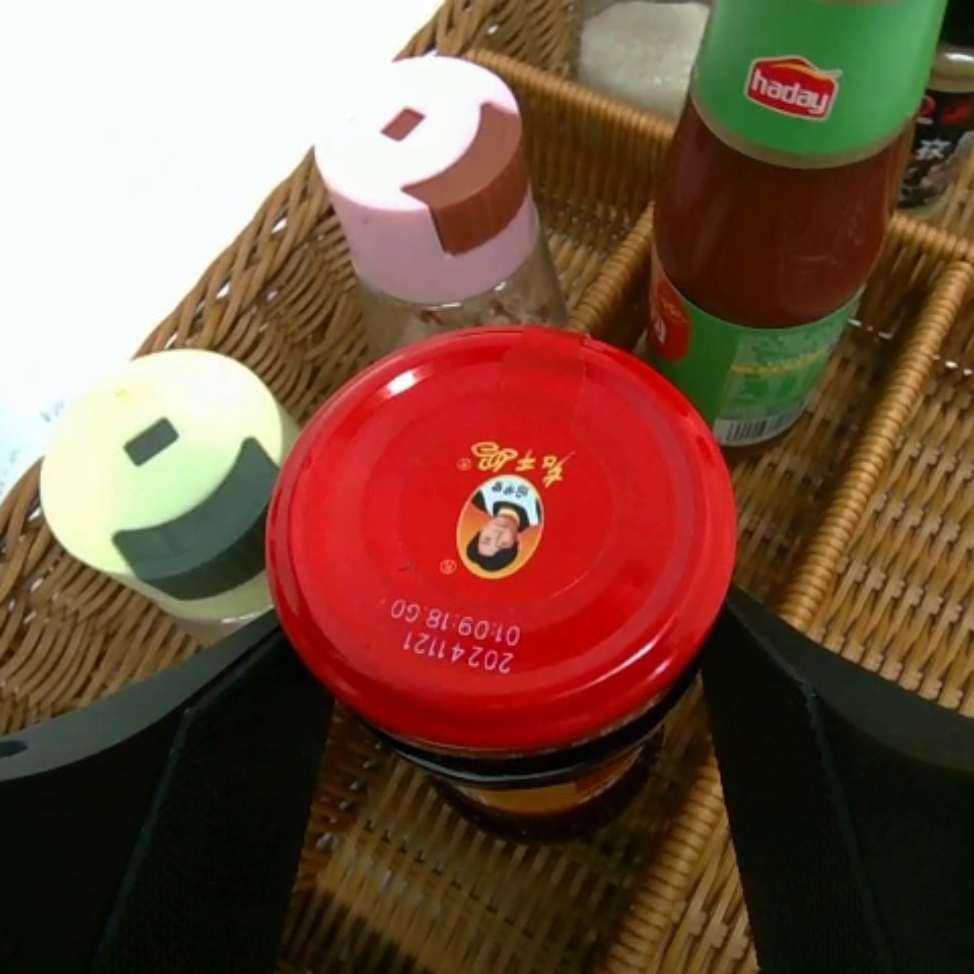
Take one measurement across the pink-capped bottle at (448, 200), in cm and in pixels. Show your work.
Real size: about 4.3 cm
Endpoints: (340, 225), (527, 182)
Size in the image = sqrt((527 - 340)^2 + (225 - 182)^2) = 192 px
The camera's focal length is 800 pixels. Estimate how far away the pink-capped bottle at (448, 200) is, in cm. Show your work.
Depth = focal length * real size / size in the image = 800 * 4.3 / 192 = 17.9 cm
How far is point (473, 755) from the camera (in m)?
0.100
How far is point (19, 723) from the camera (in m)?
0.217
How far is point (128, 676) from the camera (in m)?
0.237
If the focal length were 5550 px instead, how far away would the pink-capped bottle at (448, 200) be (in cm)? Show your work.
Depth = focal length * real size / size in the image = 5550 * 4.3 / 192 = 124.3 cm
